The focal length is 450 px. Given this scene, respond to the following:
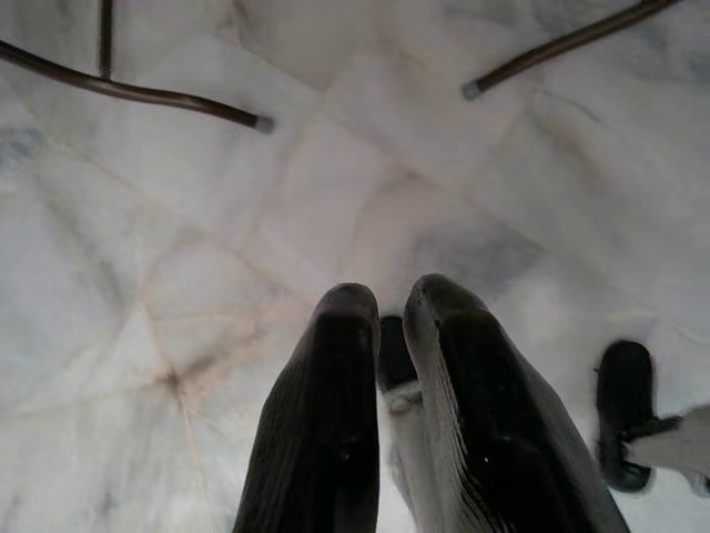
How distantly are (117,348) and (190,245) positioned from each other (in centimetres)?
20.2

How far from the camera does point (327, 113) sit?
2.355 feet

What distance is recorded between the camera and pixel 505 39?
2.318 ft

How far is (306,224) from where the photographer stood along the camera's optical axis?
696mm

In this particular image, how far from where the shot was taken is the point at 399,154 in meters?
0.69

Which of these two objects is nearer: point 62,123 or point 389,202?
point 389,202

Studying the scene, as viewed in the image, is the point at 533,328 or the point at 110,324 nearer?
the point at 533,328

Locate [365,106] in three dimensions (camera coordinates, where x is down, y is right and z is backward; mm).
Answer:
(-254, 10, -712)

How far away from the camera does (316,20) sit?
2.527 ft

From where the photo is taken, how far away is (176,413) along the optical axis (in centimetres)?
69.3

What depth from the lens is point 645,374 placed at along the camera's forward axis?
0.61m

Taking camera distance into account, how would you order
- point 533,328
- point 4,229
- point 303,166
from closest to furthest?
point 533,328 < point 303,166 < point 4,229

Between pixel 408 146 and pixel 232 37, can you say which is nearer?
pixel 408 146

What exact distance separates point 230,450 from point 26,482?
346mm

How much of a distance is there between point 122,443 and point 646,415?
75.8 centimetres

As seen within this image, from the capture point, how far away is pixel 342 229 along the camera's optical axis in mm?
688

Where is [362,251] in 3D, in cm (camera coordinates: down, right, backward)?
(-2.3, 0.5, -68.1)

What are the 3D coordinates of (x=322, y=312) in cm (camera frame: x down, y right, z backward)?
(0.9, -0.7, -8.4)

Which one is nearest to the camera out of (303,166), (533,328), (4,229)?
(533,328)

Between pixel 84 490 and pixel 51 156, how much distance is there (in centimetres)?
57.6

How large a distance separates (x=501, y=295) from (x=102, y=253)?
644mm

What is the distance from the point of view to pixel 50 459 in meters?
0.71

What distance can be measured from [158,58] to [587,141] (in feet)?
2.45
